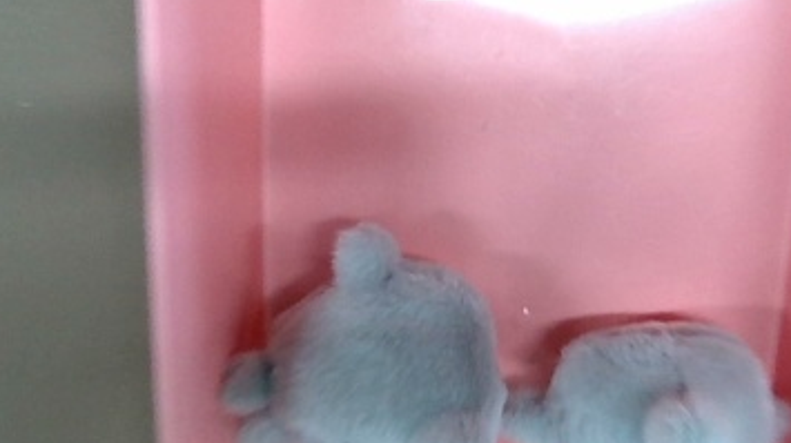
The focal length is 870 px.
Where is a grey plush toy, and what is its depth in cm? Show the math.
Location: (377, 384)
Edges: (272, 330), (502, 400)
Span in the image = √((502 - 272)² + (400 - 330)²) = 240 px
True span ≈ 8.9 cm
Distance from the camera = focal length × true span / span in the image = 870 × 8.9 / 240 = 32.3 cm
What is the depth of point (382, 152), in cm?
34.9
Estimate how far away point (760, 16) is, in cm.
33.4
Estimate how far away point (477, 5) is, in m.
0.335
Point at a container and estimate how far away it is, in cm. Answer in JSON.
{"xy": [625, 105], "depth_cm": 34.2}
